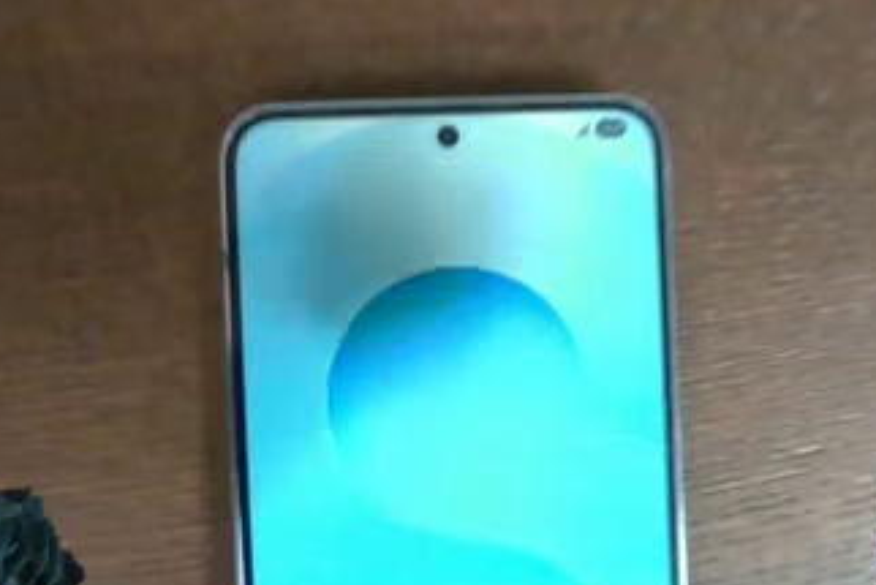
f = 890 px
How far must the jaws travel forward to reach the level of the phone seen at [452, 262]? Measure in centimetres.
5.2 centimeters
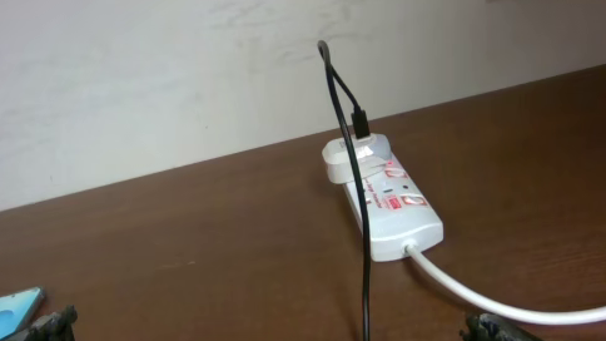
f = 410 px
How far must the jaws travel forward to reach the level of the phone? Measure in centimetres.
23.7 centimeters
